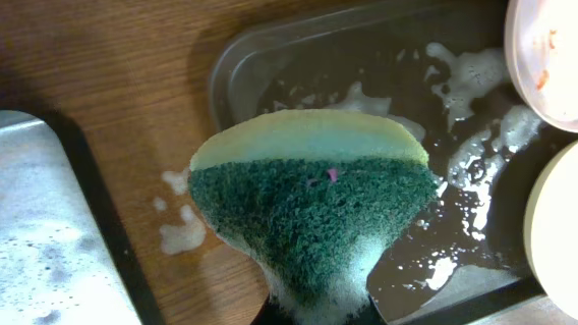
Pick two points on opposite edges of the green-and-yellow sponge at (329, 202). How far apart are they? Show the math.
Real size: about 4.5 cm
Edges: (256, 117), (378, 259)
Size in pixels = sqrt((378 - 256)^2 + (259 - 117)^2) = 187 px
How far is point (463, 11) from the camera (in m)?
0.268
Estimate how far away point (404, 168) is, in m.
0.077
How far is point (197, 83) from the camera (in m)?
0.243
